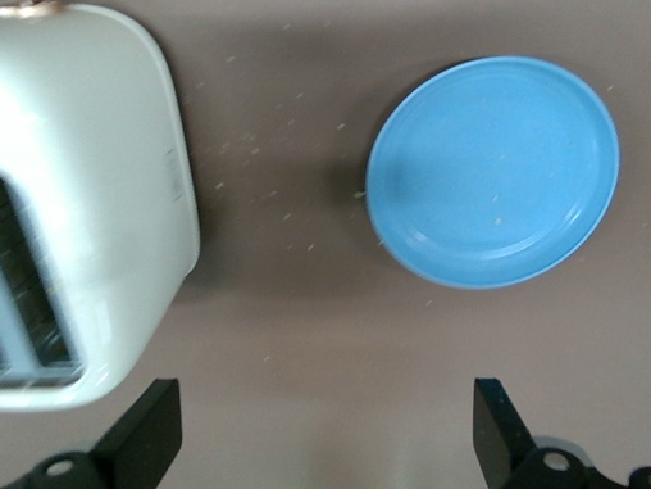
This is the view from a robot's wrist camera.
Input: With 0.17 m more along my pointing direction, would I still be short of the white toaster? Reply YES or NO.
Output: NO
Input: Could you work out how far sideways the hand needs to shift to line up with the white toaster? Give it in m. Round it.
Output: left: 0.14
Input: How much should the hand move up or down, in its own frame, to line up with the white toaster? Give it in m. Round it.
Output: up: 0.04
